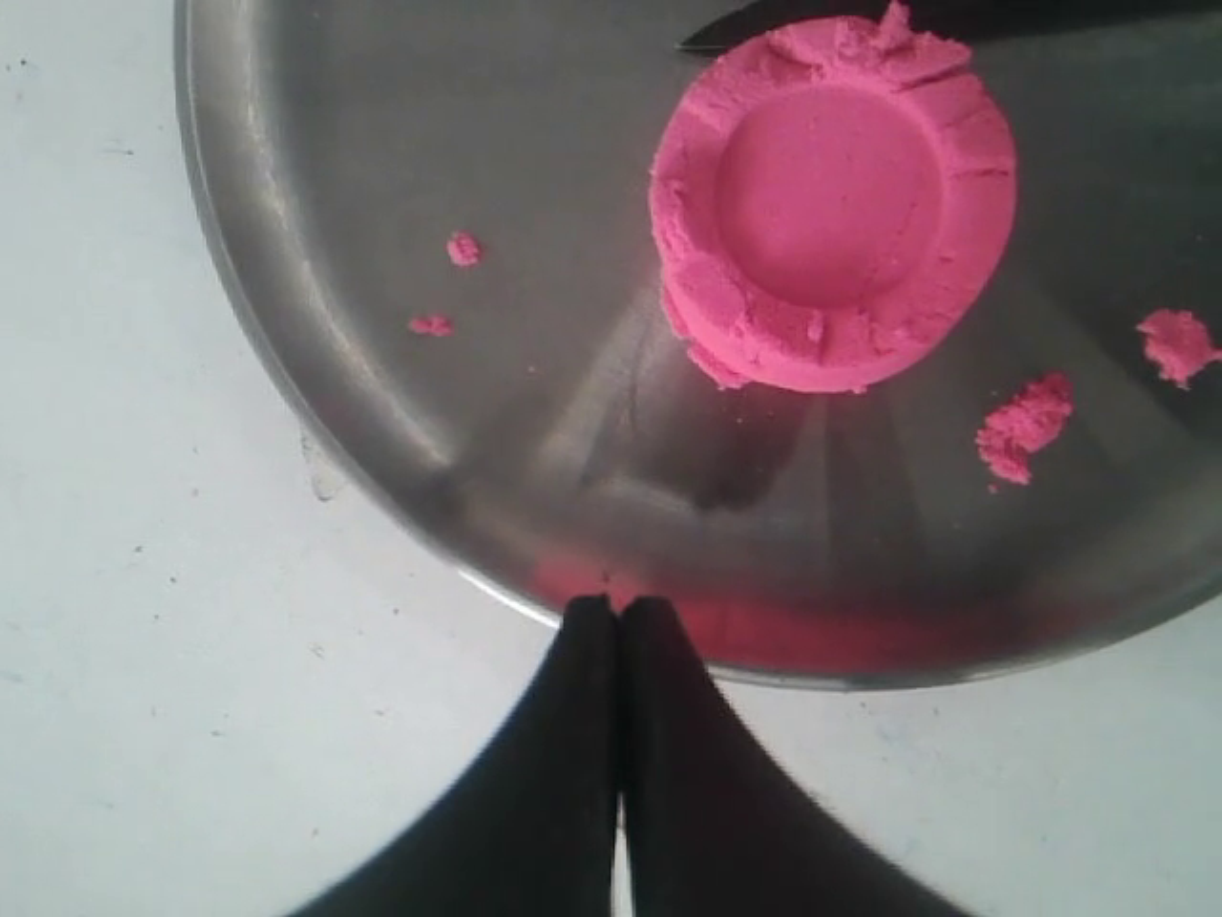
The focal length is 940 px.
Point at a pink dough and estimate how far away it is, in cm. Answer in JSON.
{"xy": [831, 201], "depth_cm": 16.3}
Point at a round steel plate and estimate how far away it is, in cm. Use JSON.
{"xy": [346, 383], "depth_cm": 19.8}
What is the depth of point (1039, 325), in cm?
18.2
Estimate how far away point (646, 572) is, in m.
0.189
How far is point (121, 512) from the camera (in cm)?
21.4
